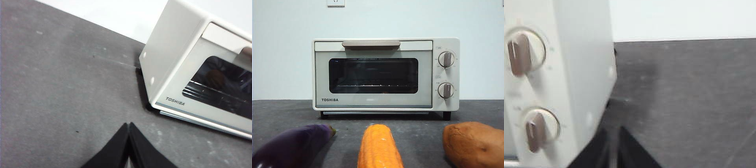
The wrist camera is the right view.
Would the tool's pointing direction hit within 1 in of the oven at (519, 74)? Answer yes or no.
No.
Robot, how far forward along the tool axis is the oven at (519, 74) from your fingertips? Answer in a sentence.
In the pointing direction, the distance still to close between the jaws and the oven at (519, 74) is 141 mm.
